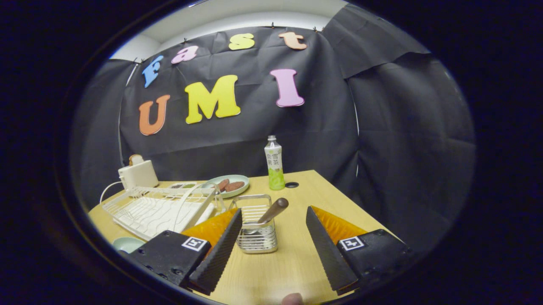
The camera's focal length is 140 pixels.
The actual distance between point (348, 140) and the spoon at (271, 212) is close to 0.782 metres.
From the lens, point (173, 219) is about 0.245 metres away.
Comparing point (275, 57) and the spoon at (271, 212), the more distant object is point (275, 57).
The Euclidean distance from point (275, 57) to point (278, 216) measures 0.948 metres.
